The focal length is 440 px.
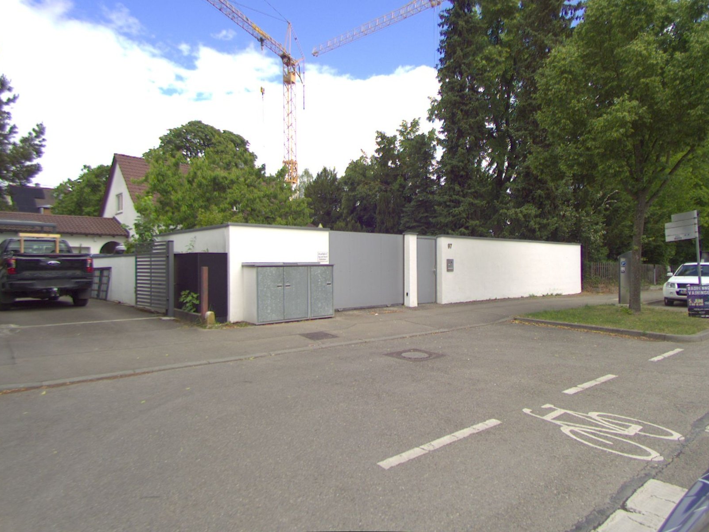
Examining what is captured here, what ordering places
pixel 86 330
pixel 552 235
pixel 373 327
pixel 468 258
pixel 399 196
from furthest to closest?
pixel 399 196
pixel 552 235
pixel 468 258
pixel 373 327
pixel 86 330

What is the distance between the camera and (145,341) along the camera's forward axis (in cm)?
750

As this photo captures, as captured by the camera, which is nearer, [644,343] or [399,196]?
[644,343]

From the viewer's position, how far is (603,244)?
71.5ft

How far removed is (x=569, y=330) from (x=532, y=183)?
469 inches

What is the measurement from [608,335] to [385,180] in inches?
960

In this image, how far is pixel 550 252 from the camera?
62.6ft

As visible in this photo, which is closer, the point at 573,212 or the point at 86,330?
the point at 86,330

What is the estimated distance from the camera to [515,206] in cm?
1952

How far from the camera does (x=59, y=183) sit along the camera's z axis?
114 ft

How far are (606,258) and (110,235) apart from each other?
27.5 m

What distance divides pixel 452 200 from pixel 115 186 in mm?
21534

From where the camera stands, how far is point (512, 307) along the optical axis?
44.3 ft

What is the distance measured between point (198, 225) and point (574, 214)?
19.7 metres

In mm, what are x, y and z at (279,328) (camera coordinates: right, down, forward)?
(-1530, 1226, 9054)

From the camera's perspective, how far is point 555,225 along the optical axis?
1954 centimetres

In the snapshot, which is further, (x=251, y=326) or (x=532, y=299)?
(x=532, y=299)

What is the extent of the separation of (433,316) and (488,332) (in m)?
2.09

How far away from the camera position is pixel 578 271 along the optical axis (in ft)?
68.4

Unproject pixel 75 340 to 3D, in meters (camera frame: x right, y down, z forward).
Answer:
(-4.60, 1.18, 7.31)

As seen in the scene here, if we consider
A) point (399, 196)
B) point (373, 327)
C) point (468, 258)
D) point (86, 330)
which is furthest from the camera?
point (399, 196)

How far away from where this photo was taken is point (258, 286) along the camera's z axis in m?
9.54

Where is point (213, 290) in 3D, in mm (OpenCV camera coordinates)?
(-3070, 518, 9652)
